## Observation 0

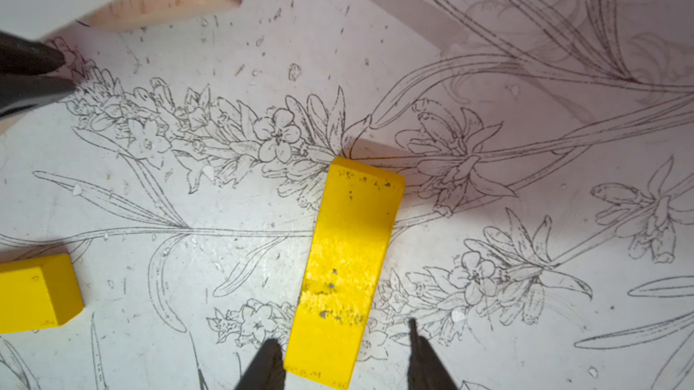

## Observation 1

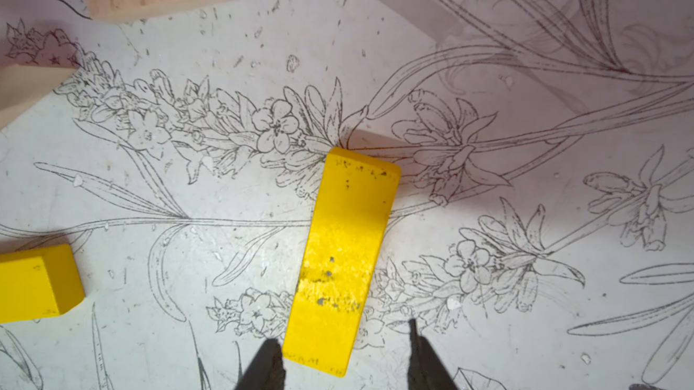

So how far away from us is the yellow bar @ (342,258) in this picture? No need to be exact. About 0.15 m
